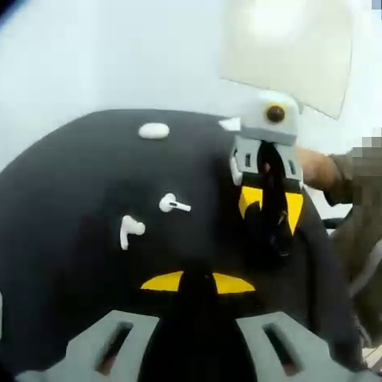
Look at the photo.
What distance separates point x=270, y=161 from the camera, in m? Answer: 0.201 meters
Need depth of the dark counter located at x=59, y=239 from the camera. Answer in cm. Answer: 12.6 centimeters
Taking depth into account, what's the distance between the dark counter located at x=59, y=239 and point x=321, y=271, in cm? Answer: 26.8 centimeters
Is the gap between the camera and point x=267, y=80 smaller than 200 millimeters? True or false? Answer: false
